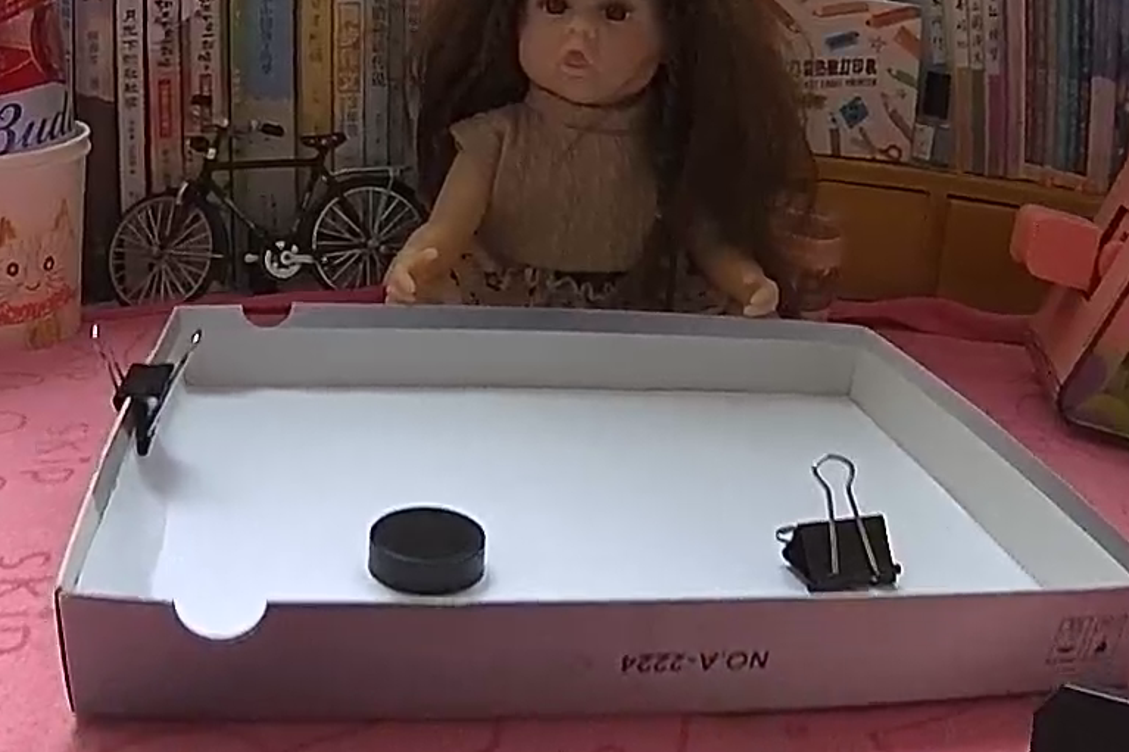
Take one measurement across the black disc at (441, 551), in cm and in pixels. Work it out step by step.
Real span ≈ 3.4 cm
Opposite edges: (367, 551), (485, 551)
Apparent span = 485 - 367 = 118 px
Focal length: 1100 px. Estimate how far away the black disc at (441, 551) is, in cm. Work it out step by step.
Distance from the camera = focal length * real span / apparent span = 1100 * 3.4 / 118 = 31.7 cm
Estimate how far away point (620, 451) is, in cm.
41.2
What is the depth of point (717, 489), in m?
0.388
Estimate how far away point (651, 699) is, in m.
0.265
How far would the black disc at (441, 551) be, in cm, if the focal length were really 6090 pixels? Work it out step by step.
Distance from the camera = focal length * real span / apparent span = 6090 * 3.4 / 118 = 175.5 cm
